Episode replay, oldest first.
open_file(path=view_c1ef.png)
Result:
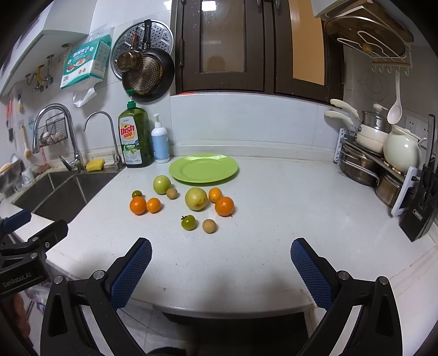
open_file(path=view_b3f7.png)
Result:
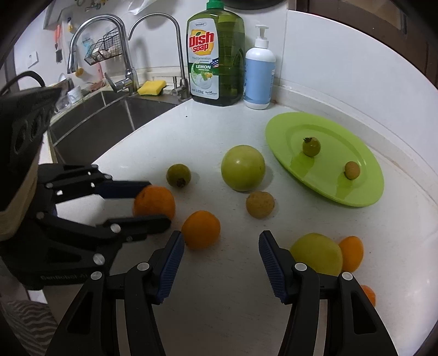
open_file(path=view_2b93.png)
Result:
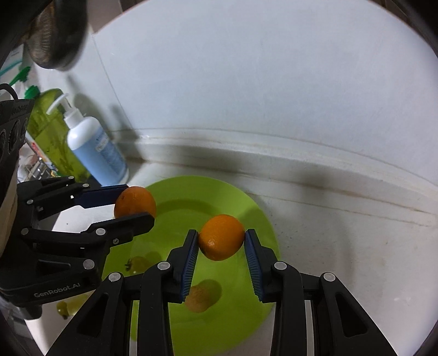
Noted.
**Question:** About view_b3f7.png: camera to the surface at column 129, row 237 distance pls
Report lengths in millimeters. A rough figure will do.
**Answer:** approximately 102 mm

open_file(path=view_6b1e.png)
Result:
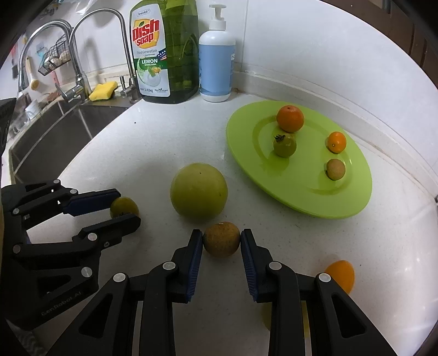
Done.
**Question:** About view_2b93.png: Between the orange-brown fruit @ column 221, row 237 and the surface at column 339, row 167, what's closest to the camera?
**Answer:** the orange-brown fruit @ column 221, row 237

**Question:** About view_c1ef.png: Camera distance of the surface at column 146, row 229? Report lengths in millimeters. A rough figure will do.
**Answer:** approximately 317 mm

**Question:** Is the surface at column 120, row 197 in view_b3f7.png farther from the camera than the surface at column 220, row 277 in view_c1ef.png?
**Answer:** no

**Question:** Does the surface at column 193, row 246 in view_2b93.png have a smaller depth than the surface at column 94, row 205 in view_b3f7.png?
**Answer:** yes

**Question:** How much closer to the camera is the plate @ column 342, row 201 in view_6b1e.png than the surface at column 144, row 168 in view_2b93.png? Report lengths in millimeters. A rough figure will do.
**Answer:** 127 mm

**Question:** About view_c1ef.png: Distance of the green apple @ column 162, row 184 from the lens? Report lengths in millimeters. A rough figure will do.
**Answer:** approximately 411 mm

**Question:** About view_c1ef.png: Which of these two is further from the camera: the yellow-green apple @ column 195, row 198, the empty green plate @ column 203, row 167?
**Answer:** the empty green plate

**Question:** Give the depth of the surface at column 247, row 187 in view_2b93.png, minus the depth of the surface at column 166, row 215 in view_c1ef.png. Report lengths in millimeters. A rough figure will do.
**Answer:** -132 mm

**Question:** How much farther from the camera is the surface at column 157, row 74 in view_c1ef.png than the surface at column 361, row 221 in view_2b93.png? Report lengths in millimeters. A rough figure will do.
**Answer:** 304 mm

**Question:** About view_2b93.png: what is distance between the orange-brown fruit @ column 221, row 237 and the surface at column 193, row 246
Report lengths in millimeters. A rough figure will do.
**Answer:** approximately 20 mm

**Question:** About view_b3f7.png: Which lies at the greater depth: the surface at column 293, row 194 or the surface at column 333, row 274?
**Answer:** the surface at column 293, row 194

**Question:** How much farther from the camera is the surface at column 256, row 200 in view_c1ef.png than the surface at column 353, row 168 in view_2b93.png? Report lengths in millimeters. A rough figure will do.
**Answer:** 245 mm

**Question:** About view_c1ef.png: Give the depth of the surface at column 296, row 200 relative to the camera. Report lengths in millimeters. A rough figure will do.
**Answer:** approximately 406 mm

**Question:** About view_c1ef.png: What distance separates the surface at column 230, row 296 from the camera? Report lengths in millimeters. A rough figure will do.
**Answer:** approximately 204 mm

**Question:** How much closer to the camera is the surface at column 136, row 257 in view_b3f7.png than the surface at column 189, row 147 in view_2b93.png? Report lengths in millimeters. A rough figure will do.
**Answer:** 88 mm

